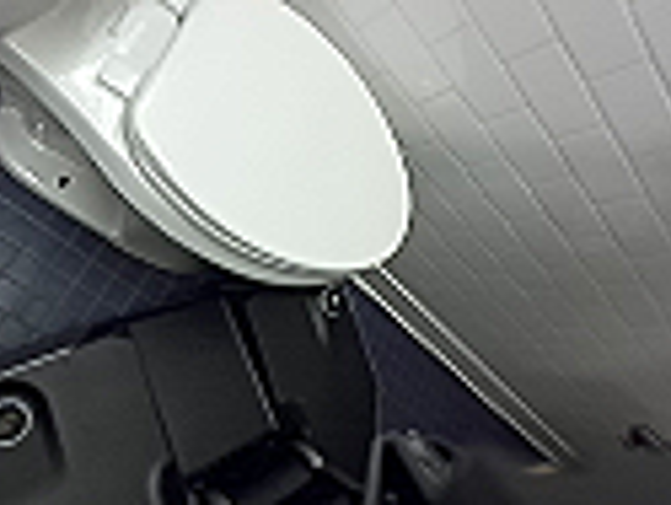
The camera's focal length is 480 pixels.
Along the camera's viewing axis, the glossy oval lid located at column 276, row 147 is 638 mm out.
As far as I can tell, the surface at column 437, row 163 is 893 mm from the camera.
From the lens, the surface at column 61, row 427 is about 575 mm away.
From the viewpoint of this photo, the surface at column 410, row 45 is 719 mm away.
Between the surface at column 475, row 389 and the surface at column 228, row 190, the one lying at greater depth is the surface at column 475, row 389.
In camera coordinates, the surface at column 201, row 104 has a depth of 577 mm.
